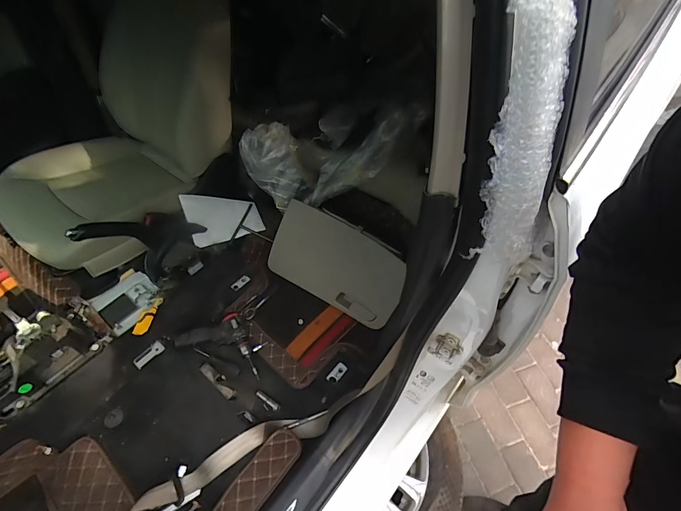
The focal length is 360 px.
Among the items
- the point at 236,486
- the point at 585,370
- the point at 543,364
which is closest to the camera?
the point at 585,370

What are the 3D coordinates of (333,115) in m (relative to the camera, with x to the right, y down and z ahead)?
(-0.019, -0.398, 1.032)

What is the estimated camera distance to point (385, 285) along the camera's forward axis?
1.075 m

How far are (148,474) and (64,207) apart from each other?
780mm

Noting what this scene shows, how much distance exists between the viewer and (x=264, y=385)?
3.346 feet

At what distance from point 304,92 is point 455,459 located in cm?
112.0

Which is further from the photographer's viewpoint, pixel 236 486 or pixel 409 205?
pixel 409 205

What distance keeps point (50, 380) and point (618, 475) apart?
3.702ft

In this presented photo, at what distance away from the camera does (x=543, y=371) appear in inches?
51.60

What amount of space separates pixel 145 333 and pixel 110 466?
0.319 m

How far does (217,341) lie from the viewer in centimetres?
106.5

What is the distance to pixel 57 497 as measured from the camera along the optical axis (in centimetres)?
84.7

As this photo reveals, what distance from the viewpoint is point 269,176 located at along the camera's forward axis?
104.6 centimetres

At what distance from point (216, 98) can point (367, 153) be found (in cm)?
45.2

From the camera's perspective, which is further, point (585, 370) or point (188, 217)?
point (188, 217)

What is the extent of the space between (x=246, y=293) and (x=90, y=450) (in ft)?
1.813

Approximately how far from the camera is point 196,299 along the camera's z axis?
109.7 cm

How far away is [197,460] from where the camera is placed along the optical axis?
87.1 centimetres

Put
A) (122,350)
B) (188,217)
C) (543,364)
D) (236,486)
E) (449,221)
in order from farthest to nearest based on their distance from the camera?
(543,364) → (188,217) → (122,350) → (236,486) → (449,221)

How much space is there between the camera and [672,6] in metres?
0.637

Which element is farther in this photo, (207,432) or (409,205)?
(409,205)

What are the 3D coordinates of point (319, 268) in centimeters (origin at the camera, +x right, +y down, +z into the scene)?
(-6.4, 4.0, 110.8)

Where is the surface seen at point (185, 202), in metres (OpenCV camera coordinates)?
(-0.473, -0.162, 1.105)
